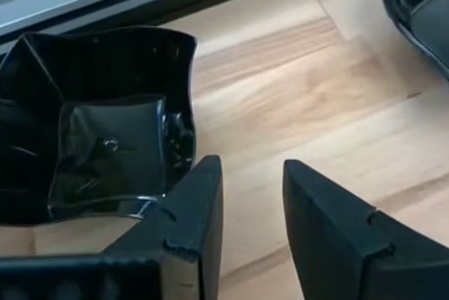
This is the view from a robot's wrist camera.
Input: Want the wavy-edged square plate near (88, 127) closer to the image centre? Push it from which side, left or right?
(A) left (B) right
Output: (A)
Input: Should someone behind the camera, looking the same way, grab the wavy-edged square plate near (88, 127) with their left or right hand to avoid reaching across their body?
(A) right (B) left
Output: (B)
